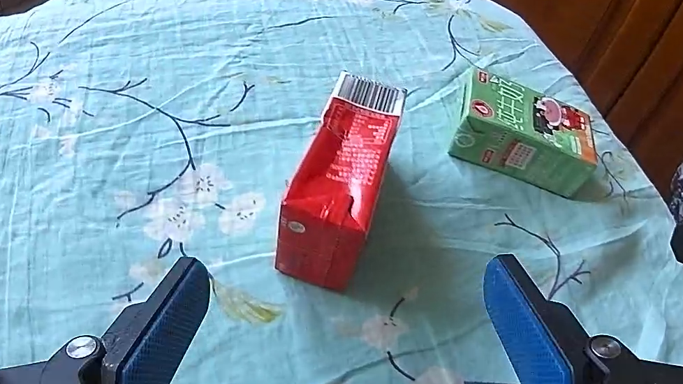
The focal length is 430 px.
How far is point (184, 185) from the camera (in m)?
0.185
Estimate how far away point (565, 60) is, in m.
0.671
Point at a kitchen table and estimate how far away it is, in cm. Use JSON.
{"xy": [15, 121], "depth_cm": 18.4}
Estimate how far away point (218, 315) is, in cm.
15.0
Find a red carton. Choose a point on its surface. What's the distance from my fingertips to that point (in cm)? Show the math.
Where the fingertips would meet: pixel (342, 259), depth ~ 13.1 cm
Red carton: pixel (339, 184), depth ~ 14.7 cm
Ahead = object depth - fingertip depth = 14.7 - 13.1 = 1.6 cm
Right of the fingertips ~ -0.1 cm
Down from the fingertips ~ -2.2 cm
Distance = sqrt(ahead**2 + right**2 + down**2) = sqrt(1.6**2 + (-0.1)**2 + (-2.2)**2) = 2.7 cm
